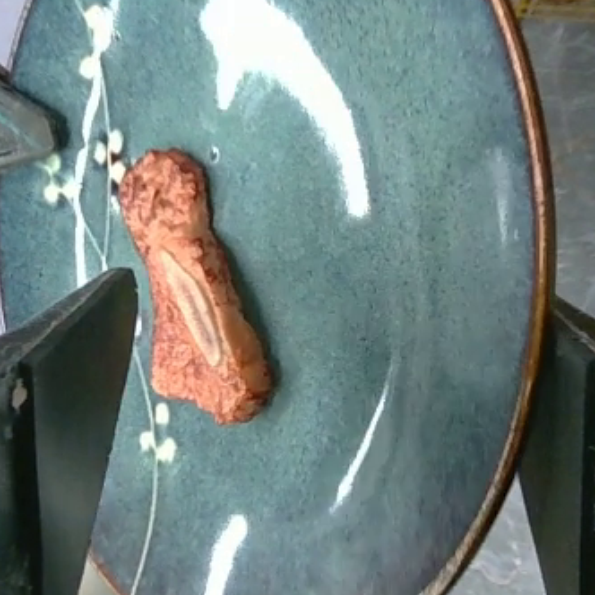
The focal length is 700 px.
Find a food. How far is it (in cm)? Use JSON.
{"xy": [210, 364], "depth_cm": 17.5}
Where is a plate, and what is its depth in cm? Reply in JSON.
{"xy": [271, 0], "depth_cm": 16.6}
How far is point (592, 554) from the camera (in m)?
0.07
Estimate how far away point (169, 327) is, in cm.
18.7
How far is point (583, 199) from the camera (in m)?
0.39
